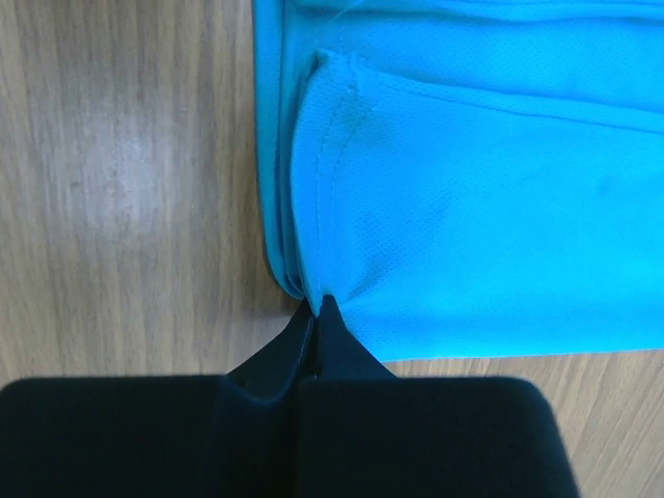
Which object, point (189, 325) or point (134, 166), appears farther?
point (189, 325)

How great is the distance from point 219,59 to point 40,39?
0.04 metres

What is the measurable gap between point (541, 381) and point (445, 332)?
6.9cm

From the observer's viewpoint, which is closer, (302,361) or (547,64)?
(302,361)

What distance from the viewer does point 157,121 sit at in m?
0.12

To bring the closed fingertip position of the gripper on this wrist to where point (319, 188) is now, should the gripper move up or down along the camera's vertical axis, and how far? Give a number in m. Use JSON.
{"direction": "up", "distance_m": 0.040}

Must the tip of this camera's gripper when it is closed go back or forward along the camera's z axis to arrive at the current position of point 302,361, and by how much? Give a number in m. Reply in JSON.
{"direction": "back", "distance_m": 0.060}

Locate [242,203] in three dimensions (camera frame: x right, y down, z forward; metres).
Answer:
(-0.029, -0.015, 0.129)

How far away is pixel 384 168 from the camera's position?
0.13m

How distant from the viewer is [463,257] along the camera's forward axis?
15.2 cm

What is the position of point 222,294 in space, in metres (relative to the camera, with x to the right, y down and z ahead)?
(-0.038, 0.014, 0.140)

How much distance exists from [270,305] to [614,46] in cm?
14.5

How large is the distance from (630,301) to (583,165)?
0.07m

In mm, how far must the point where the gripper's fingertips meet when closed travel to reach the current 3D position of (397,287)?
29

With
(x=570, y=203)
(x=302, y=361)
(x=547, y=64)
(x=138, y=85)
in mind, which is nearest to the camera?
(x=302, y=361)

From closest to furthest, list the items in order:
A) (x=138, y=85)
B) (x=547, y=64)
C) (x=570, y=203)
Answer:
(x=138, y=85), (x=547, y=64), (x=570, y=203)

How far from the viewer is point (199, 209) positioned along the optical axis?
0.418 ft

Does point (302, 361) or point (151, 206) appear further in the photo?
point (151, 206)

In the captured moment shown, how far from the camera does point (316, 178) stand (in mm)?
130

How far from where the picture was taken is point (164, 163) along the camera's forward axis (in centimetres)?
12.0

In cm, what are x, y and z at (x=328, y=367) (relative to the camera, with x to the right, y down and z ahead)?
(-0.1, 2.4, 8.4)

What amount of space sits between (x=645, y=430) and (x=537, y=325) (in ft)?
0.41

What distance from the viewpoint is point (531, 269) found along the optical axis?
6.35 inches

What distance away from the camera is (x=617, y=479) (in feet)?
0.80

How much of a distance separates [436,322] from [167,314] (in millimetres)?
99

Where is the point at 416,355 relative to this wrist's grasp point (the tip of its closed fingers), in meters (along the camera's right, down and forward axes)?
(0.038, 0.022, 0.015)

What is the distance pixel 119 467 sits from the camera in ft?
0.10
